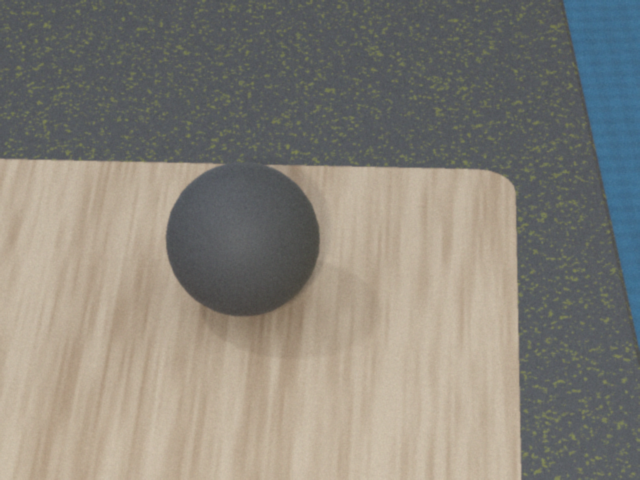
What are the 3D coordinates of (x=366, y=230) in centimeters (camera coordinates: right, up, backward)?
(1.8, 0.4, -96.5)

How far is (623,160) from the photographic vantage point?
2.40 metres

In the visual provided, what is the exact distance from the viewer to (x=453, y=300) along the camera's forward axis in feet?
3.06

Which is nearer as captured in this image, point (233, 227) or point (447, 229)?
point (233, 227)

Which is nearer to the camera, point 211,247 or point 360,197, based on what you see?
point 211,247

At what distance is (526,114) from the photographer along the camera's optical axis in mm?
1026

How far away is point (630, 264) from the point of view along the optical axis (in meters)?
2.28

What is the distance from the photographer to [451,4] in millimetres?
1092

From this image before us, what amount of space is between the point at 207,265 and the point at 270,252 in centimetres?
2.3

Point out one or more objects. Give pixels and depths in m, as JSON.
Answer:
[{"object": "ball", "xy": [242, 239], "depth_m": 0.887}]

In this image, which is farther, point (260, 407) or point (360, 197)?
point (360, 197)

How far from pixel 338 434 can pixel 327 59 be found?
0.772ft

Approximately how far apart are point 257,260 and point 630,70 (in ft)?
5.51

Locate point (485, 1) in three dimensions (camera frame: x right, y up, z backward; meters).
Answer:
(0.073, 0.105, -1.094)

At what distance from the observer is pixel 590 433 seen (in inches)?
34.39

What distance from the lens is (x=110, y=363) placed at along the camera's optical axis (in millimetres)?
905

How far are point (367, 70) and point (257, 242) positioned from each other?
0.606ft

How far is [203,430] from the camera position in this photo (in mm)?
876
